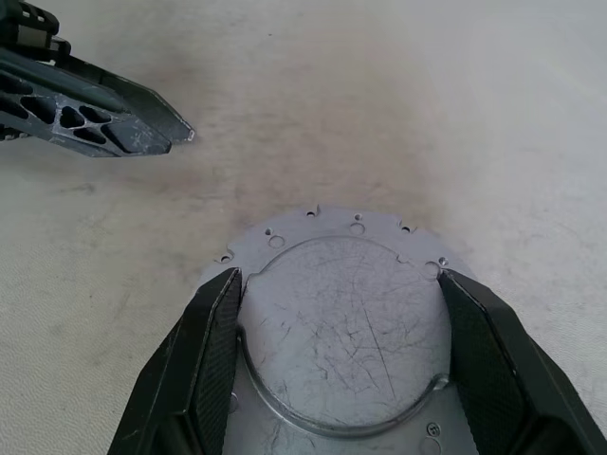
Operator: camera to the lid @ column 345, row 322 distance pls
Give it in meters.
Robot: 0.095 meters.
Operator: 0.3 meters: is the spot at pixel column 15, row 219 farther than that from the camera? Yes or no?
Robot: No.
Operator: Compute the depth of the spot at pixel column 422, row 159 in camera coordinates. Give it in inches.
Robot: 6.7 inches.
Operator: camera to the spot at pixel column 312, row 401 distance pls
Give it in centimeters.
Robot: 8.4 centimeters.
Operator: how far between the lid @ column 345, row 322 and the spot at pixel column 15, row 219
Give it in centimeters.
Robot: 14.6 centimeters.
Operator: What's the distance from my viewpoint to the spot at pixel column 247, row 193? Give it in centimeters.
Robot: 16.2 centimeters.
